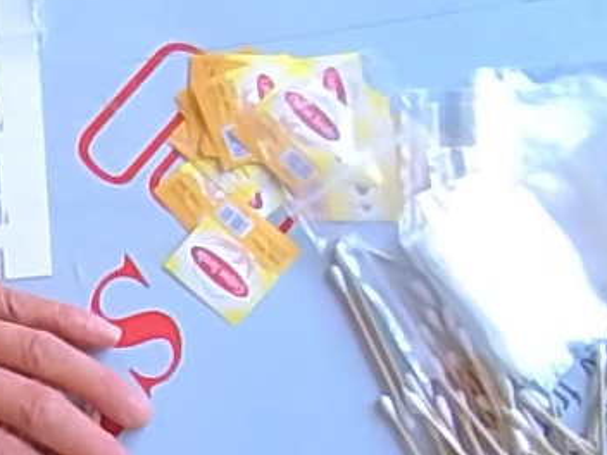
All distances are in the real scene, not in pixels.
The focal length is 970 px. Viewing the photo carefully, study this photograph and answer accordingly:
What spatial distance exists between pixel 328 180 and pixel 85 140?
0.339 feet

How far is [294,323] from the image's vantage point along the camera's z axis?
15.47 inches

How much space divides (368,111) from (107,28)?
0.384 feet

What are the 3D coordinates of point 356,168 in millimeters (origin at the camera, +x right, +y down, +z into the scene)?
(22, -25, 408)

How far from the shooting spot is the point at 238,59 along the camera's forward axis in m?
0.41

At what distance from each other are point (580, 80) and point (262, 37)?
0.14 meters

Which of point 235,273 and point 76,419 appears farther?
point 235,273

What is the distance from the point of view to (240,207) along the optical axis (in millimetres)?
402

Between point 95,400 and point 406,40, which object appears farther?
point 406,40

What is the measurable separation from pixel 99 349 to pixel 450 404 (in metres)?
0.14

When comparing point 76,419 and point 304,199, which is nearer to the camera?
point 76,419

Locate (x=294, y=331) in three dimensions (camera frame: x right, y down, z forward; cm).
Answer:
(-0.4, 4.2, 39.3)

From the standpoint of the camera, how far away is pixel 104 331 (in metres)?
0.38

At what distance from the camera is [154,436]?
1.254ft

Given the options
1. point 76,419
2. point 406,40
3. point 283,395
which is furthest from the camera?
point 406,40

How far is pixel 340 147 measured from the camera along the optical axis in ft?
1.34

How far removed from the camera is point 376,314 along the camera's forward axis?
39.3cm

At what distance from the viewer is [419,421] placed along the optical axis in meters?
0.39

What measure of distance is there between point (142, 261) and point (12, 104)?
86 millimetres

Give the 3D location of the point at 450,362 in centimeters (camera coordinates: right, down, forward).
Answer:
(5.9, 5.5, 39.5)

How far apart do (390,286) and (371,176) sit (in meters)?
0.05

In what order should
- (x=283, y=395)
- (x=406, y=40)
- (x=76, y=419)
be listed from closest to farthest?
(x=76, y=419) → (x=283, y=395) → (x=406, y=40)

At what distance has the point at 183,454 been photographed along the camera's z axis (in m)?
0.38
